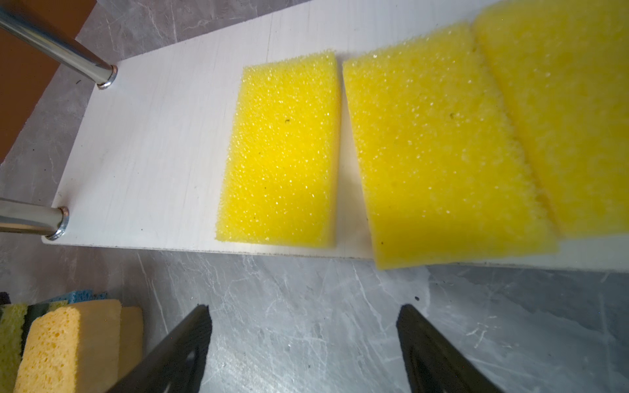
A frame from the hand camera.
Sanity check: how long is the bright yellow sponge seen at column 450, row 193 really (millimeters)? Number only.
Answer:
112
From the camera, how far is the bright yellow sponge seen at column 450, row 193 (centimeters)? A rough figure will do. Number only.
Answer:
10
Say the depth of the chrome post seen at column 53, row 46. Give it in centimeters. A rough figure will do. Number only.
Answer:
21
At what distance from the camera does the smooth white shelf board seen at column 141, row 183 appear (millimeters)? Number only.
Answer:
193
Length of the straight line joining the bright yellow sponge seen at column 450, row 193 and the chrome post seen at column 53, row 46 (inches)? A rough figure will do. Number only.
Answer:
14
